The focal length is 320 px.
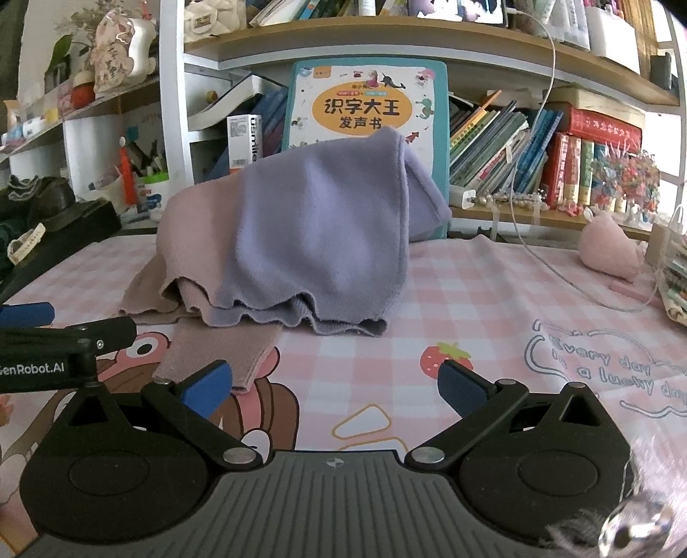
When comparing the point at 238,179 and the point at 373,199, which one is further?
the point at 238,179

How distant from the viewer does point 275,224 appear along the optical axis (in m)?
0.31

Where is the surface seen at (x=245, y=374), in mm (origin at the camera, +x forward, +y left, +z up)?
(200, 58, -57)

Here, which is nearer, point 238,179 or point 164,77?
point 238,179

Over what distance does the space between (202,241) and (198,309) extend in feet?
0.30

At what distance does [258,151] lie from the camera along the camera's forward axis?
0.50 m

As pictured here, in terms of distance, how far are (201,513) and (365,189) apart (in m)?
0.29

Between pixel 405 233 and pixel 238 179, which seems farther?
pixel 238 179

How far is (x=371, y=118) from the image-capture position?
1.364ft

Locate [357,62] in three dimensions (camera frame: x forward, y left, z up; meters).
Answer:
(0.406, -0.038, 0.345)

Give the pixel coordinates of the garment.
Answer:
[309, 232]

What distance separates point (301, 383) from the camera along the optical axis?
201 mm

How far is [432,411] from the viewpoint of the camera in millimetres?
174

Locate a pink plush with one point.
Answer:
[610, 249]

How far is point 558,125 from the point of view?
0.43 metres

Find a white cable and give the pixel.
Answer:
(552, 269)

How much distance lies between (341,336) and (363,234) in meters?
0.11

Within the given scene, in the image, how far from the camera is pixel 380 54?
1.467 feet

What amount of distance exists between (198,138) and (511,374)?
0.56 meters

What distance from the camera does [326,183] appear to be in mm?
298
